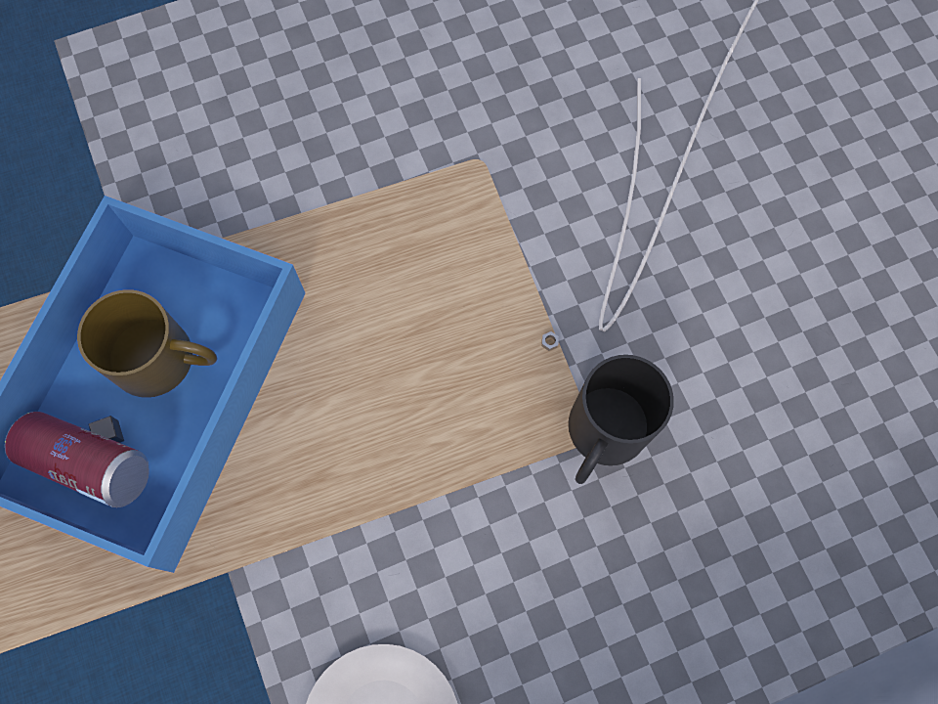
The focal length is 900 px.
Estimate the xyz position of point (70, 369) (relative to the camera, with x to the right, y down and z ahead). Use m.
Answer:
(-0.396, 0.017, 0.898)

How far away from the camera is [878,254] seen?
952 mm

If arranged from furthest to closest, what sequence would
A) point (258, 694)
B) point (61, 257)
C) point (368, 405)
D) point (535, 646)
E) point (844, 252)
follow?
point (61, 257) → point (258, 694) → point (844, 252) → point (368, 405) → point (535, 646)

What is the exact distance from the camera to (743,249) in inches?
37.47

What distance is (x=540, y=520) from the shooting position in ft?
2.835

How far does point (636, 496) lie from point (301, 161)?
1.633 feet

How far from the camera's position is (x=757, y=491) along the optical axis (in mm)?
875

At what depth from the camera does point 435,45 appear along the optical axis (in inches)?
40.28

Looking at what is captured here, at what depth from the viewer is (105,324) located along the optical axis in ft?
2.850

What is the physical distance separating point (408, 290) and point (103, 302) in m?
0.294

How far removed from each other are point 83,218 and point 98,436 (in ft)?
3.470

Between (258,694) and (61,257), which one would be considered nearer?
(258,694)

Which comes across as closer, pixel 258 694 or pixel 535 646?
pixel 535 646

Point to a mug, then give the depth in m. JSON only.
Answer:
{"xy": [619, 411], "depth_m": 0.891}

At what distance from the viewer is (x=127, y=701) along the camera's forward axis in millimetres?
1474

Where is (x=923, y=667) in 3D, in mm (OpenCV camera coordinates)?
(484, 335, 960)

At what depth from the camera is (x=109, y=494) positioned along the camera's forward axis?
0.781m

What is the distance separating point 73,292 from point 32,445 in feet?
0.503
